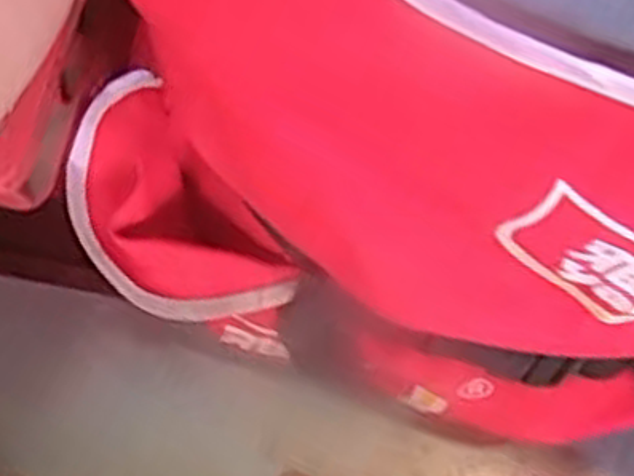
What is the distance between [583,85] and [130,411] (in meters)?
0.373

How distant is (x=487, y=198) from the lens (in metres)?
0.276

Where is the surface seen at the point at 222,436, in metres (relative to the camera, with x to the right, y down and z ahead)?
(-0.047, 0.098, 0.538)

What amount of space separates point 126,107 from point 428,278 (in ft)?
0.566

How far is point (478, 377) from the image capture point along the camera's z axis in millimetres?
431

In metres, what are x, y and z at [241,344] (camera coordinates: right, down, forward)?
(-0.033, 0.046, 0.473)

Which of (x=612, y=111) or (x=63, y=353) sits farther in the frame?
(x=63, y=353)

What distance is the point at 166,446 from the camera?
0.535 m

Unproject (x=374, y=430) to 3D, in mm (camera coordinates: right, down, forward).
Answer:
(28, 95, 541)

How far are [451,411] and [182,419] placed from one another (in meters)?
0.148

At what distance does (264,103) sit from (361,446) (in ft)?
0.911

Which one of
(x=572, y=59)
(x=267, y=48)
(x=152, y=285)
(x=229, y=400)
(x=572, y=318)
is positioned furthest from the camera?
(x=229, y=400)

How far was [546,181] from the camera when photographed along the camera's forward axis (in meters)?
0.253

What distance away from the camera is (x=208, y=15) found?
0.887 feet

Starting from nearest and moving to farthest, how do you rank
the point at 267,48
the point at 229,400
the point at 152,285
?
1. the point at 267,48
2. the point at 152,285
3. the point at 229,400

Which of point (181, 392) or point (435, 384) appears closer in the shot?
point (435, 384)

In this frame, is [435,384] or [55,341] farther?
[55,341]

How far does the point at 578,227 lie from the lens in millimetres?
259

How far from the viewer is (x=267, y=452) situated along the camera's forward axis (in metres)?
0.535

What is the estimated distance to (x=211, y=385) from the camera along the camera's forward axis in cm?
55.1

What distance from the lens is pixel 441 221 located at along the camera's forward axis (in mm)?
308

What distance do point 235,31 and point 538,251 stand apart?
98mm

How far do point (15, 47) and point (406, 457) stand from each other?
27.9 centimetres
